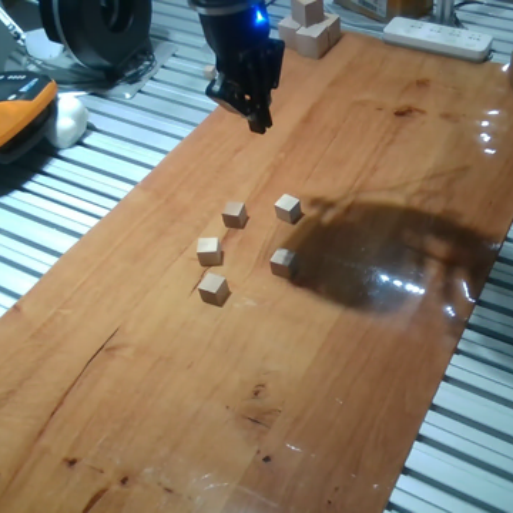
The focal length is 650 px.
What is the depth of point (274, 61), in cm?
80.2
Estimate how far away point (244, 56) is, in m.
0.750
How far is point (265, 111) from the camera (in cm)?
81.9
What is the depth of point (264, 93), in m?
0.802
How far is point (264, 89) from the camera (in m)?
0.800
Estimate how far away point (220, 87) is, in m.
0.741
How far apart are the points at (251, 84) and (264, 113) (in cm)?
5.8
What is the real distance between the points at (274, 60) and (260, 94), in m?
0.045
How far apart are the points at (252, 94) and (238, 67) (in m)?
0.042
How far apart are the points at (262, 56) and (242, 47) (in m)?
0.050
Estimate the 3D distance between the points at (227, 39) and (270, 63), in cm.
10.1
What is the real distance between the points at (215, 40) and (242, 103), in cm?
8.1
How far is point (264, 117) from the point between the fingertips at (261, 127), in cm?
2.2
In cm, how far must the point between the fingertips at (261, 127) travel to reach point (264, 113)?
2.5
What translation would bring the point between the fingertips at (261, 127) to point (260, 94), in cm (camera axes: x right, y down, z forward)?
0.3, -3.3, -3.7
